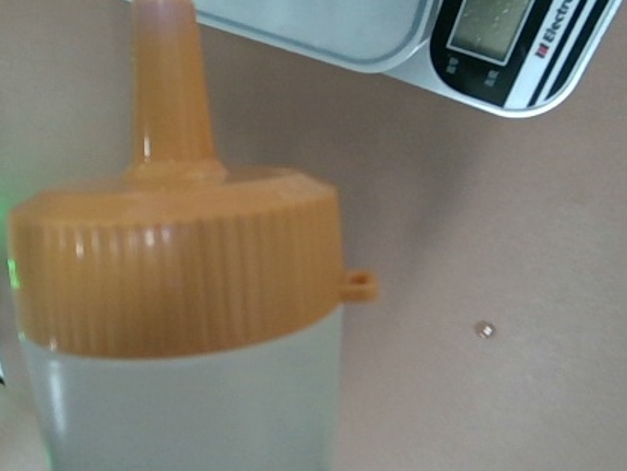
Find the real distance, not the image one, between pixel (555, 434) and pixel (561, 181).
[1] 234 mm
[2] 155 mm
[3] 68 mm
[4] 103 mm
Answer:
2
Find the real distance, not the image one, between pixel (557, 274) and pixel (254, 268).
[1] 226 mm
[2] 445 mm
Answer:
1
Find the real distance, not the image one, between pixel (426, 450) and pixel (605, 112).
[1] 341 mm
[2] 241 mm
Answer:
2
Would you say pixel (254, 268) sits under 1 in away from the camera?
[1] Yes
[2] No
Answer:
2
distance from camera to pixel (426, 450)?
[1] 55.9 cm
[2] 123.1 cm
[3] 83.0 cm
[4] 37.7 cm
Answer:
4
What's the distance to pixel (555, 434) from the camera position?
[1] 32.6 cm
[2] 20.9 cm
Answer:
1
